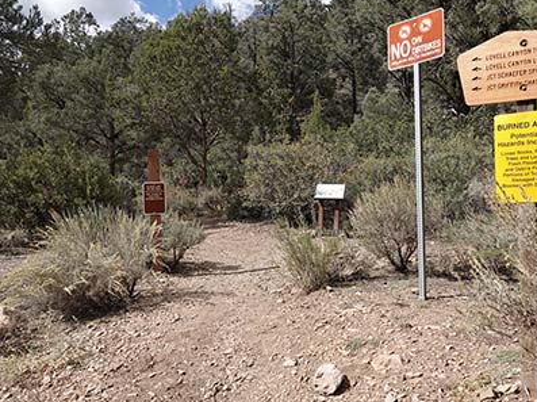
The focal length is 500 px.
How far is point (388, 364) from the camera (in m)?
3.359
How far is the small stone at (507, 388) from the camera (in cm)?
272.7
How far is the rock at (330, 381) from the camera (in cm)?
332.2
